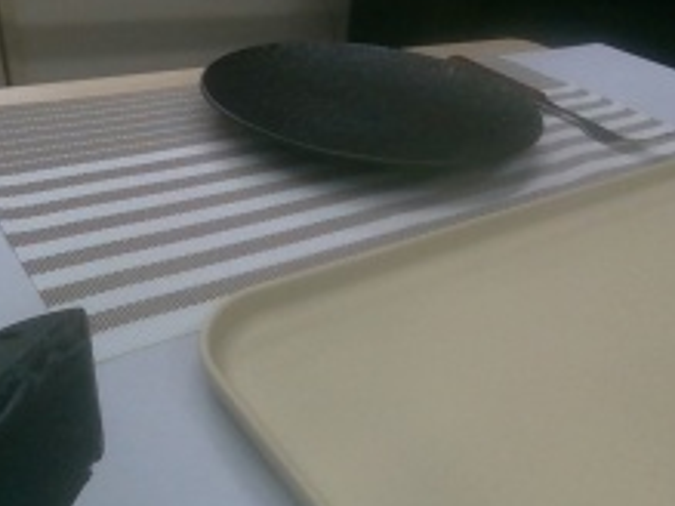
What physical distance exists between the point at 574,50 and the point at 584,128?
22.5 centimetres

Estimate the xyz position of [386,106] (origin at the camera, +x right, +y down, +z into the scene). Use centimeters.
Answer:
(3.3, -9.6, 44.9)

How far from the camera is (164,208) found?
31.8cm

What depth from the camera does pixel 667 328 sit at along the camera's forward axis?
0.272 metres

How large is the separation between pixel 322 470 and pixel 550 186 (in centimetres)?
25.1

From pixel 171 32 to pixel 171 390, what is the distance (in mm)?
1544

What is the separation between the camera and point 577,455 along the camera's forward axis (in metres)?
0.207

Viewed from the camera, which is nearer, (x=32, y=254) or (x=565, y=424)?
(x=565, y=424)

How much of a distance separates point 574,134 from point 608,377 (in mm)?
261

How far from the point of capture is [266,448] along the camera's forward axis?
0.188 m

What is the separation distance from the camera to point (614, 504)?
192 millimetres

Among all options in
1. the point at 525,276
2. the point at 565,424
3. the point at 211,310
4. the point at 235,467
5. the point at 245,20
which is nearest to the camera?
the point at 235,467

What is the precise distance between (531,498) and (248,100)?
298 millimetres

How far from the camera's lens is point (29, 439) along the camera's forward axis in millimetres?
72

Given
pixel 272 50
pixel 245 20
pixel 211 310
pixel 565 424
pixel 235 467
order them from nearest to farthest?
pixel 235 467 → pixel 565 424 → pixel 211 310 → pixel 272 50 → pixel 245 20

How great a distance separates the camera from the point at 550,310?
274 mm

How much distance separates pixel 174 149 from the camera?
14.71 inches

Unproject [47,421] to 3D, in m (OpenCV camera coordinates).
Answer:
(-0.033, 0.019, 0.076)

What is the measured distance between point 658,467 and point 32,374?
0.647 feet

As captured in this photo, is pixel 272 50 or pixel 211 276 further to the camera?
pixel 272 50

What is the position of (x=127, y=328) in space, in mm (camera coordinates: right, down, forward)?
(-75, 27, 241)

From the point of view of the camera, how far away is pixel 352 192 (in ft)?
1.148

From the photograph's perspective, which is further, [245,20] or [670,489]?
[245,20]
